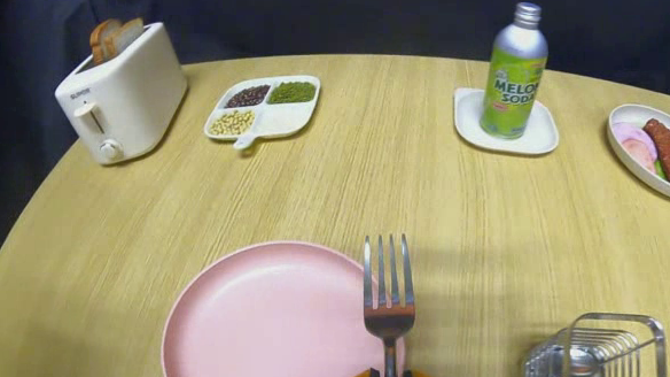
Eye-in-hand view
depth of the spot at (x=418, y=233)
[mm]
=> 356 mm or so.
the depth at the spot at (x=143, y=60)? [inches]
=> The camera is 17.9 in from the spot at (x=143, y=60).
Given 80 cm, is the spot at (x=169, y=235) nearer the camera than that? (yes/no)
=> Yes.
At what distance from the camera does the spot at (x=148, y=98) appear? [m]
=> I'd say 0.475 m.
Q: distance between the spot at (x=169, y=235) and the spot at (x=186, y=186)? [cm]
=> They're about 8.1 cm apart.
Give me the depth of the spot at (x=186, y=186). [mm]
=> Close to 448 mm.
